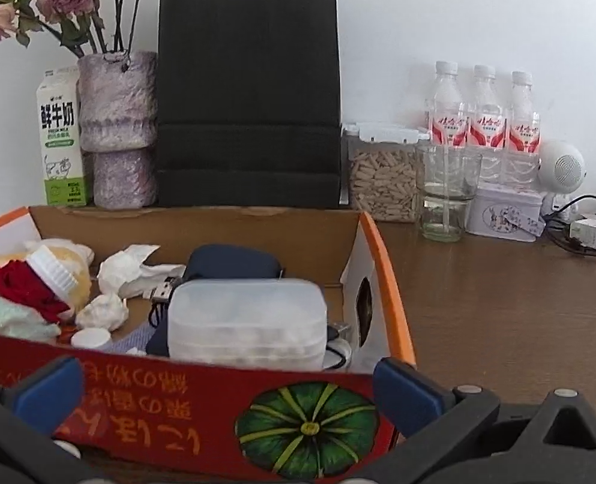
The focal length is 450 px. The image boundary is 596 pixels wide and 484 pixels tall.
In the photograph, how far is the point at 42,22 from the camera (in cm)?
51.5

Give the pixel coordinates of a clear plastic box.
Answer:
(247,316)

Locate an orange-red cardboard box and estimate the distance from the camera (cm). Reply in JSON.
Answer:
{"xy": [121, 406], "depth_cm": 17.3}

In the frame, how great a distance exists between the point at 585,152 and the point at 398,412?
70.7cm

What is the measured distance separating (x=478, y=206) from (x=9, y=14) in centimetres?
68.6

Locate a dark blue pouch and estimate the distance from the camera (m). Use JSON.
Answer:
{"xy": [232, 262], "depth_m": 0.306}

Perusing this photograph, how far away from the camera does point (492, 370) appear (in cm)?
27.7

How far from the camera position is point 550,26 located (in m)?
0.565

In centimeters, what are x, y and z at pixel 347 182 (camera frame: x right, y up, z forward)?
(6.9, 8.2, 61.1)

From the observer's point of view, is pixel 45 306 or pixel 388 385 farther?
pixel 45 306

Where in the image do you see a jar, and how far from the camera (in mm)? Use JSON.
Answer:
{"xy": [385, 173], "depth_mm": 573}

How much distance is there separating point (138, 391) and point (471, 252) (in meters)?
0.428

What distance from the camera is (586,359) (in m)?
0.282

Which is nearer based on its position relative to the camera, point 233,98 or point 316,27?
point 316,27

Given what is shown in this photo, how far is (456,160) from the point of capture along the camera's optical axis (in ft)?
1.750

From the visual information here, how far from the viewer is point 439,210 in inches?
20.90

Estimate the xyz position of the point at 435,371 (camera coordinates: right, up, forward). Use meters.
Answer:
(0.093, -0.084, 0.278)

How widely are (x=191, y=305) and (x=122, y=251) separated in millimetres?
210

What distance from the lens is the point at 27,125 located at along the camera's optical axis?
71.7 cm

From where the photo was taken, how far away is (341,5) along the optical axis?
0.602m

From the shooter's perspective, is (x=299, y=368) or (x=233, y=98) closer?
(x=299, y=368)

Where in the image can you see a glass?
[448,194]
